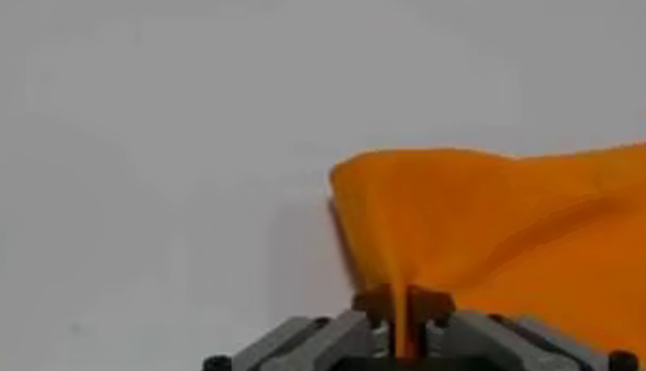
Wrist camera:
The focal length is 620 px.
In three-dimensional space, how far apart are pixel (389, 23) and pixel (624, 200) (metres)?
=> About 0.187 metres
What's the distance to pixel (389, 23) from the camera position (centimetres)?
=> About 39.7 centimetres
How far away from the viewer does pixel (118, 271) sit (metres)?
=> About 0.240 metres
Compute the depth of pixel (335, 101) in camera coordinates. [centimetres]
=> About 33.2 centimetres
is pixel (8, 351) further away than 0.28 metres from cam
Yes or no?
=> No
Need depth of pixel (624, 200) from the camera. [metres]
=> About 0.296 metres
